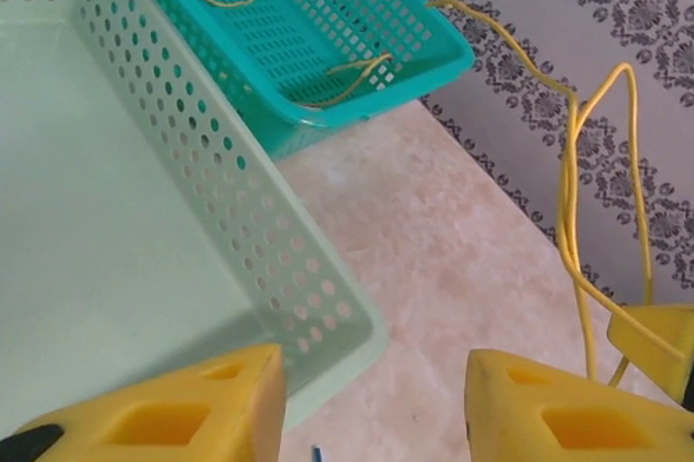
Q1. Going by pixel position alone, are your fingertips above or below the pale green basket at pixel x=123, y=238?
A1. In the image, the fingertips are below the pale green basket at pixel x=123, y=238.

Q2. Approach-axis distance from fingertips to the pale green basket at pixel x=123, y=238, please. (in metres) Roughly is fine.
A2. Looking down the gripper's axis, the fingertips are behind the pale green basket at pixel x=123, y=238 by 0.20 metres.

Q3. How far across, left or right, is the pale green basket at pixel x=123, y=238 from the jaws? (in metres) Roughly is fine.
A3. The lateral shift required before the jaws line up with the pale green basket at pixel x=123, y=238 is 0.15 metres left.

